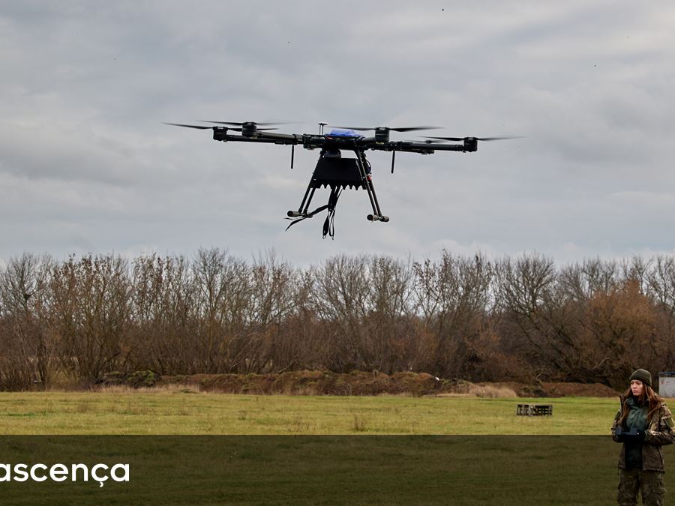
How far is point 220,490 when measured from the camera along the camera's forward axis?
1762 cm

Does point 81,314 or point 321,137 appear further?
point 81,314

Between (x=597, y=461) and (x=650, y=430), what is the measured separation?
40.9ft

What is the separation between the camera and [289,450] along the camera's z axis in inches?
984

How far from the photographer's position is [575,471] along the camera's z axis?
71.6ft

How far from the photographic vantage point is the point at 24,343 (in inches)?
2496

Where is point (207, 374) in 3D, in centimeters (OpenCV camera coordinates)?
(-963, 899, 7461)

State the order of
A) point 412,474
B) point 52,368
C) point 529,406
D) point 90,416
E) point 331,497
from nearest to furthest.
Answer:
1. point 331,497
2. point 412,474
3. point 90,416
4. point 529,406
5. point 52,368

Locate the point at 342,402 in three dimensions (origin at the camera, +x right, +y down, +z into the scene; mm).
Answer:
(249, 7733, 52472)

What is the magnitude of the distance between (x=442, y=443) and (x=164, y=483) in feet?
37.5

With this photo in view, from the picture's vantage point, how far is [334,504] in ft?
53.8

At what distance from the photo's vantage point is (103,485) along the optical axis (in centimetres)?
1805

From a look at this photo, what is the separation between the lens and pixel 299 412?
133 ft

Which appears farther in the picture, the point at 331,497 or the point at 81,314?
the point at 81,314

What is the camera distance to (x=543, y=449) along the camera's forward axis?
26812 mm

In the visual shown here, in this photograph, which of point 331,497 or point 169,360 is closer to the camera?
point 331,497

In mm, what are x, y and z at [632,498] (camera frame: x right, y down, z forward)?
(3581, 2987, 12410)

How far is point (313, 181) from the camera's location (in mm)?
23525

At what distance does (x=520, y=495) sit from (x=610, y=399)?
5292cm

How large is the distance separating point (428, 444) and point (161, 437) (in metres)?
7.20

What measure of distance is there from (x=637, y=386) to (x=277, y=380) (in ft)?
178

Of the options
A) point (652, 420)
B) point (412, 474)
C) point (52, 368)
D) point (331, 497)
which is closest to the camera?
point (652, 420)

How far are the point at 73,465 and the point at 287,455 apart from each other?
5354mm
